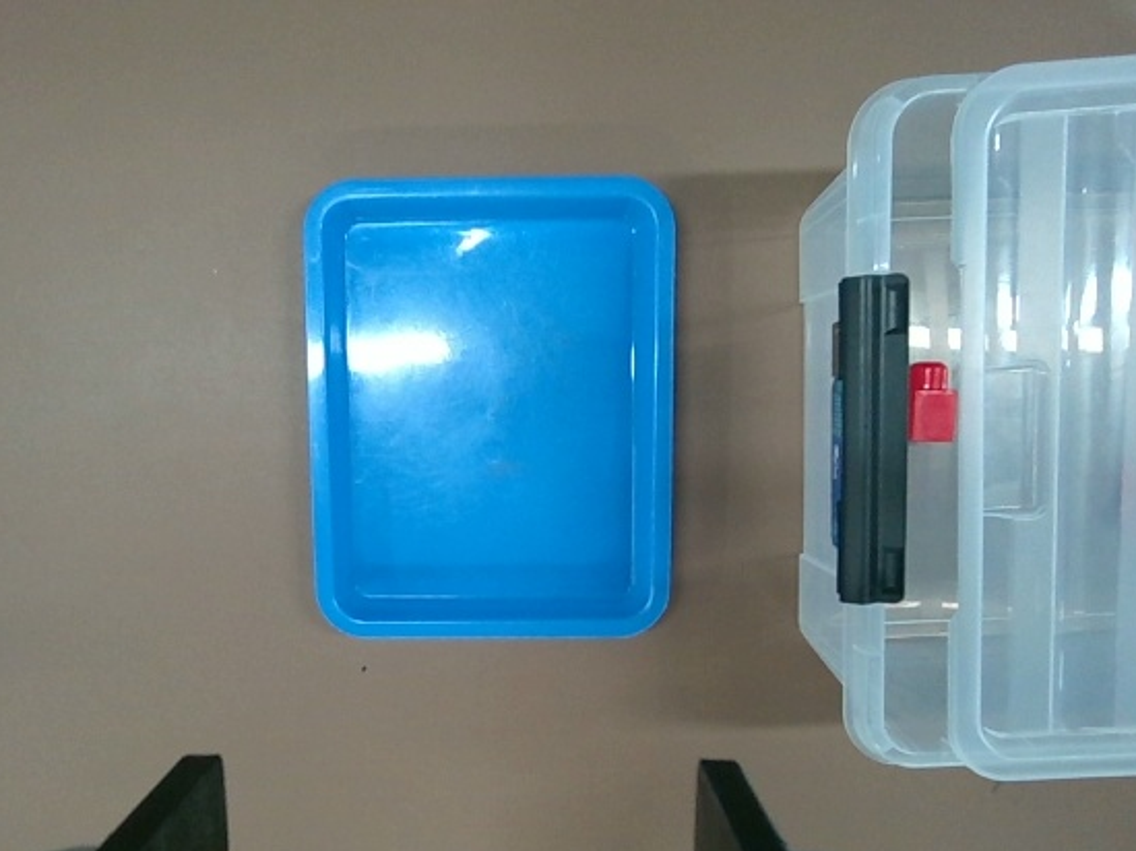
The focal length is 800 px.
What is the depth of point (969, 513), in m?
0.464
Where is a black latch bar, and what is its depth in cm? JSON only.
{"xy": [872, 438], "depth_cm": 42.5}
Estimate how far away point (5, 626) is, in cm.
63.1
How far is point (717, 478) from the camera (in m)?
0.613
